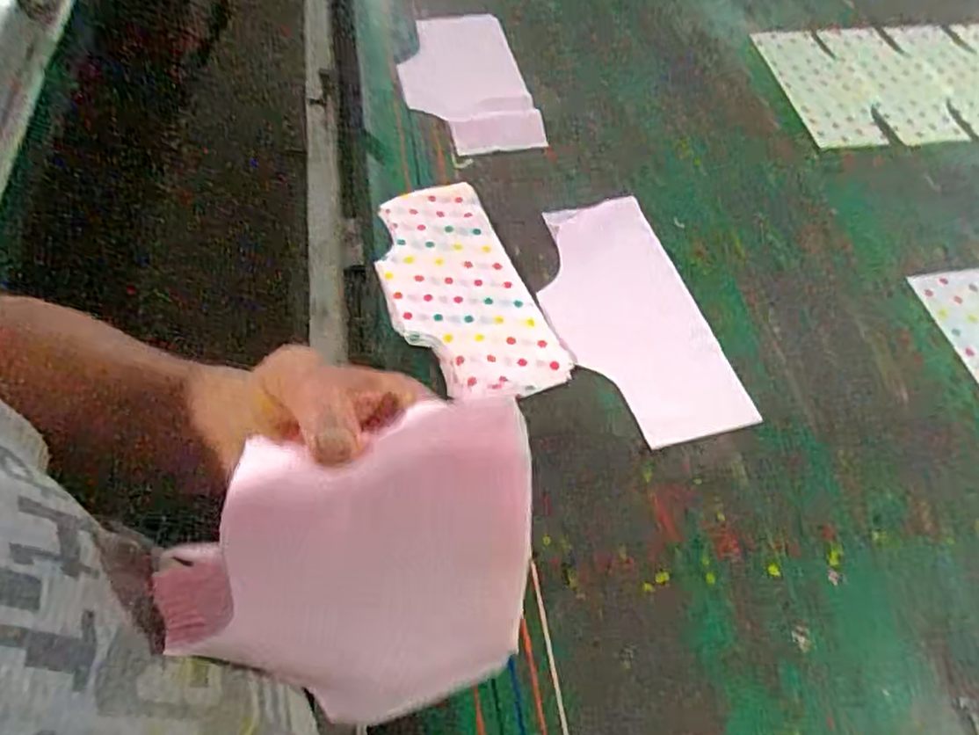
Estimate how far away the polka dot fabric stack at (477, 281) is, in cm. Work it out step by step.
Edge pixels: (406, 193), (525, 397)
Real size ≈ 24.6 cm
Size in pixels = sqrt((525 - 406)^2 + (397 - 193)^2) = 236 px
Focal length ≈ 670 px
Depth = focal length * real size / size in pixels = 670 * 24.6 / 236 = 69.8 cm
